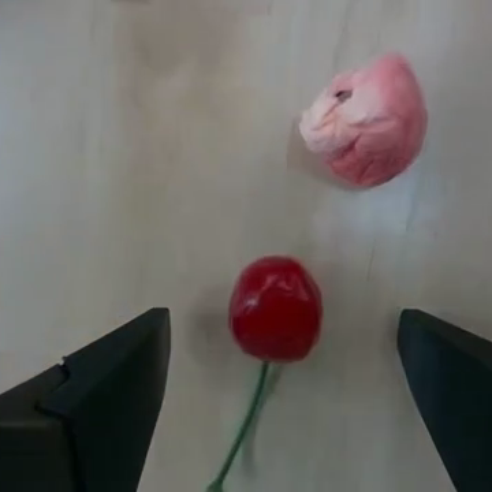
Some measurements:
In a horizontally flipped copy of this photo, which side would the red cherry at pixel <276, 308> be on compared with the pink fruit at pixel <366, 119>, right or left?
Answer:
right
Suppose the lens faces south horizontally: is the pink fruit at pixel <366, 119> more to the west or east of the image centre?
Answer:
west
